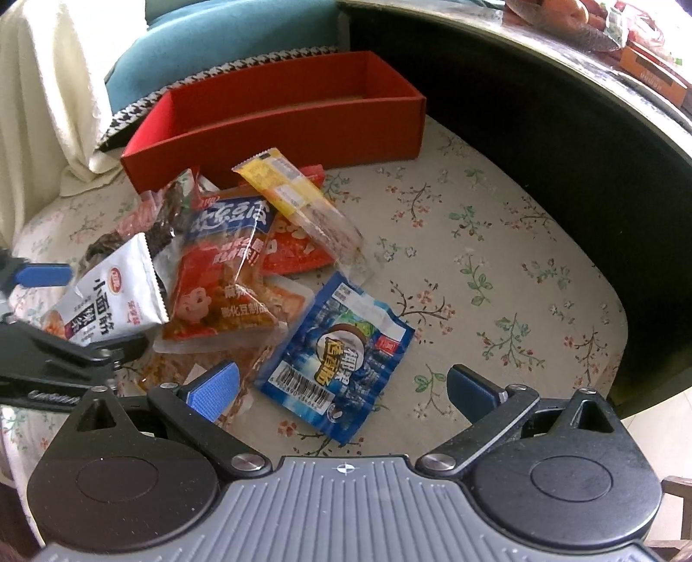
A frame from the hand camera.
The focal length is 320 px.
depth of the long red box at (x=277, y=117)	234 millimetres.
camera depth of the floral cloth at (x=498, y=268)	234 millimetres.
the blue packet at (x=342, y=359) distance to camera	183 millimetres.
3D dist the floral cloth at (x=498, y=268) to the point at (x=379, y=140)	156 millimetres.
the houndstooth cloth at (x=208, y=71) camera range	326 millimetres.
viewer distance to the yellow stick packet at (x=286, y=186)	219 millimetres.
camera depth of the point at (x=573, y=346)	201 millimetres.
